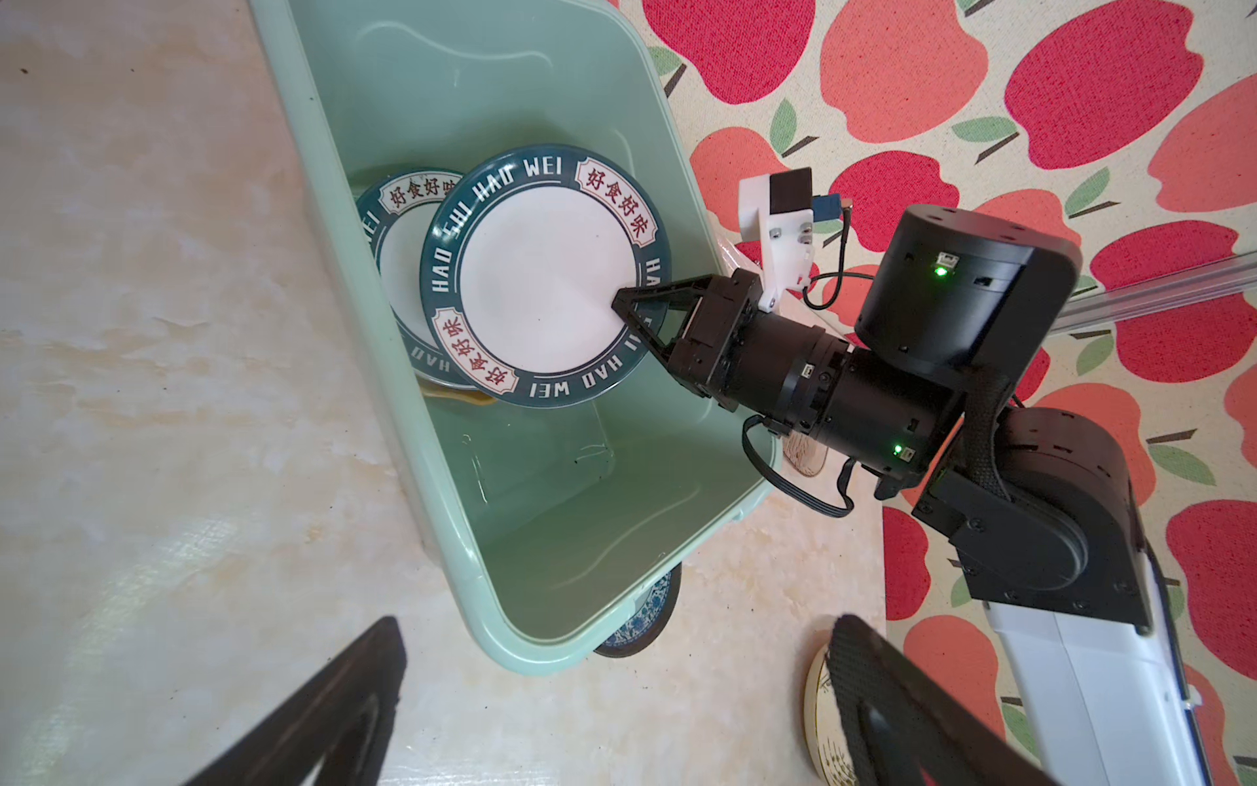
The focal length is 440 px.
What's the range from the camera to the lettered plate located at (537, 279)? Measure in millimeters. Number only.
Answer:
310
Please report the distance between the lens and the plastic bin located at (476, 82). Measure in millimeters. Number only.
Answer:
338
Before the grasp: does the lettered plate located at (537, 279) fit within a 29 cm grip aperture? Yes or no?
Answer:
Yes.
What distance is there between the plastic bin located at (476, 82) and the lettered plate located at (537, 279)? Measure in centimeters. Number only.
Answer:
15.9
